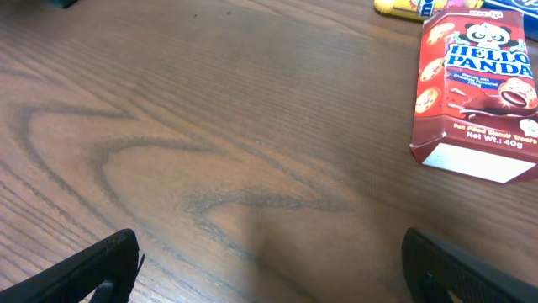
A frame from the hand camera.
Compared with the jaws, the red Hello Panda box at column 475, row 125 is off to the right.
In my own camera frame, to point at the red Hello Panda box I have to go up.
